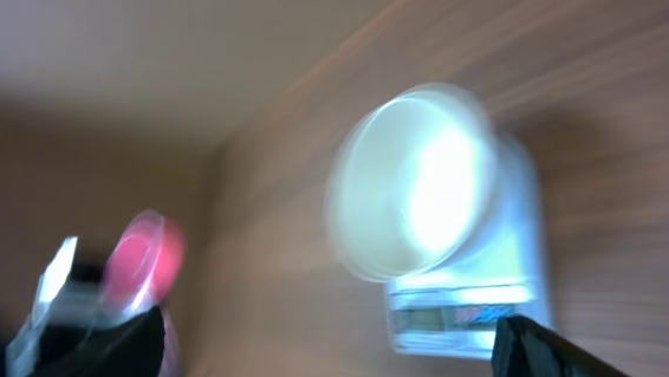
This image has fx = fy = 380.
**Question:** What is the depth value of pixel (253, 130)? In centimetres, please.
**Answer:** Looks like 88.7 centimetres.

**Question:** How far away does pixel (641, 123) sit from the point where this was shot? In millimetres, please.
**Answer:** Roughly 288 millimetres from the viewpoint.

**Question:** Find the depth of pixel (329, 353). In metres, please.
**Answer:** About 0.515 metres from the camera.

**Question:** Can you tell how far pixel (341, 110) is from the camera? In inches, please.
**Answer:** 24.2 inches.

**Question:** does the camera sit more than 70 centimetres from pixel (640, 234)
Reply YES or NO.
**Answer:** NO

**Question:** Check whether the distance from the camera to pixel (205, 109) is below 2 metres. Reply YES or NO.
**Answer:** YES

